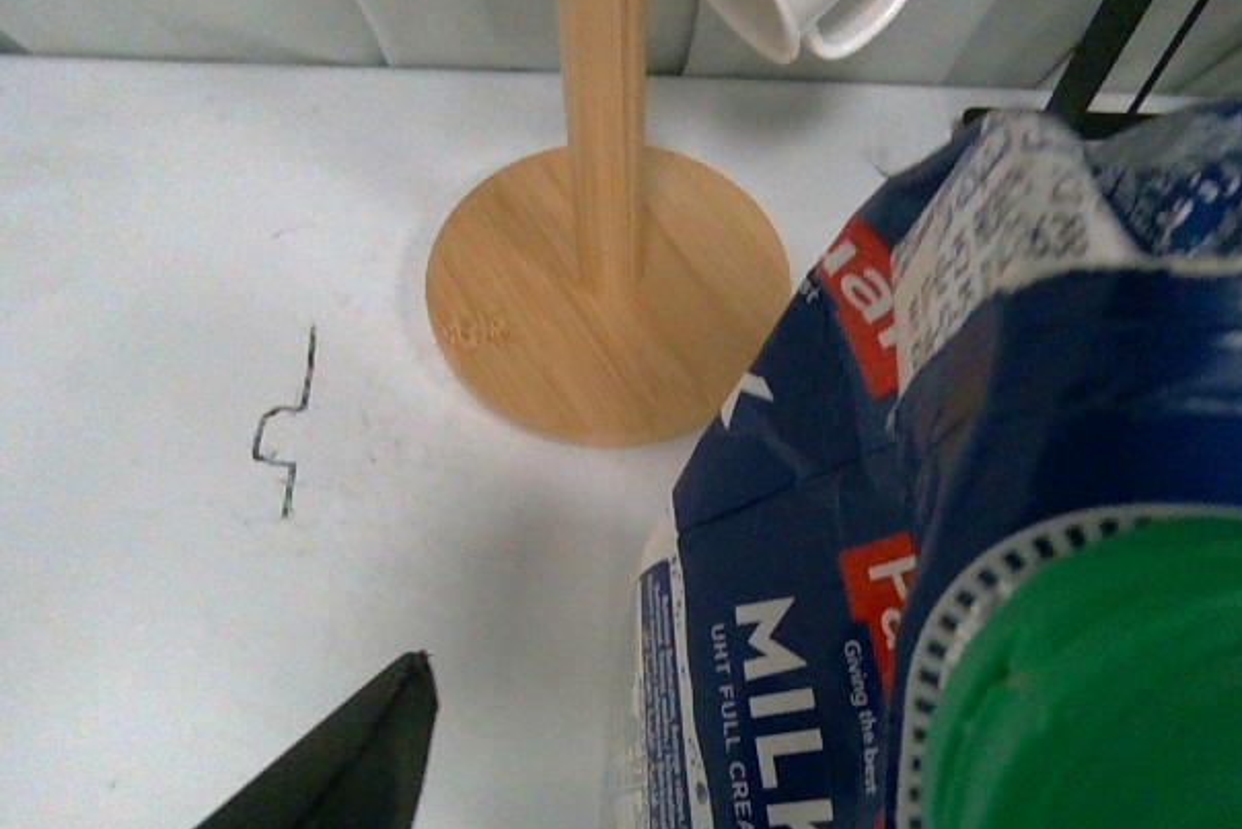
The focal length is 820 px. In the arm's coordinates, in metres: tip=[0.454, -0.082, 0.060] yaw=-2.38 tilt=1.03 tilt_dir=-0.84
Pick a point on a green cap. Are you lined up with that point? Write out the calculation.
Green cap: at (1121, 764)
Going straight down, the gripper lands at: (702, 717)
Error right in the image ≈ 0.008 m
Error up in the image ≈ -0.023 m
Image right, in the arm's axes = (cos(yaw), sin(yaw)) = (cos(-2.38), sin(-2.38)) = (-0.724, -0.690)
Image up, in the arm's axes = (-sin(yaw), cos(yaw)) = (0.690, -0.724)
Move = error right × image right + error up × image up = 0.008 × (-0.724, -0.690) + (-0.023) × (0.690, -0.724) = (-0.022, 0.011) m
Goal = tip + move = (0.454, -0.082) + (-0.022, 0.011) = (0.432, -0.071) m
Length of the move = √((-0.022)² + 0.011²) = 0.025 m
Lined up (within 0.02 m)? 0.025 ≥ 0.02, so no
